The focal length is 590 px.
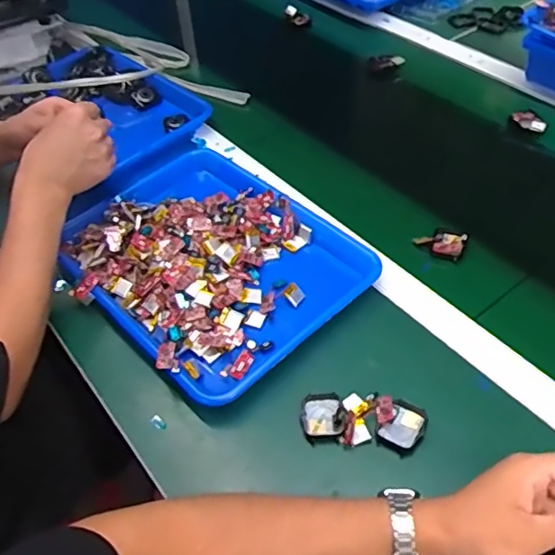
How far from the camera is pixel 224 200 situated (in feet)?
2.33

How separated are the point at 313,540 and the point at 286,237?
0.35 m

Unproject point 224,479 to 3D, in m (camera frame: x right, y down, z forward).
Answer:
(-0.045, 0.174, 0.506)

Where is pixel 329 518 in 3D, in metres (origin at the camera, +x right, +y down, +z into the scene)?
(0.037, 0.173, 0.421)

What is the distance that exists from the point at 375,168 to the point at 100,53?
0.49 metres

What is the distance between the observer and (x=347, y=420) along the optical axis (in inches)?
20.37

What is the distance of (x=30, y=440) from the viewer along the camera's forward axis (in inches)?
23.26

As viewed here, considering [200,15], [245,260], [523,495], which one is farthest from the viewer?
[200,15]

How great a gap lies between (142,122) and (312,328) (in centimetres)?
48.8

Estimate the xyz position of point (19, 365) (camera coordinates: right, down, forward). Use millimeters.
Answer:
(-247, 84, 561)

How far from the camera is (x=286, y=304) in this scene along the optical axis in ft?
2.00

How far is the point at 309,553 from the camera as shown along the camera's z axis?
1.356 feet

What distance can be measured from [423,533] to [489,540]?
0.145ft

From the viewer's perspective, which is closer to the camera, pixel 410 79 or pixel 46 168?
pixel 46 168

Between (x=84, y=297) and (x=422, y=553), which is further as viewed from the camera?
(x=84, y=297)

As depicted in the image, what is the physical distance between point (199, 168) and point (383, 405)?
40.1 centimetres

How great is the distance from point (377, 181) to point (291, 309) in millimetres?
493

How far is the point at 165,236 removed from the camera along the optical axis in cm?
65.9

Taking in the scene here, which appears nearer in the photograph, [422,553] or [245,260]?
[422,553]

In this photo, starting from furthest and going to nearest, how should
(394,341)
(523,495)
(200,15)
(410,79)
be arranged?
(200,15), (410,79), (394,341), (523,495)

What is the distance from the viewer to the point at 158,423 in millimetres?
544

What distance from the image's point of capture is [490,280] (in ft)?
2.03

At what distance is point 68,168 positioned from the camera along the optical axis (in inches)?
23.74
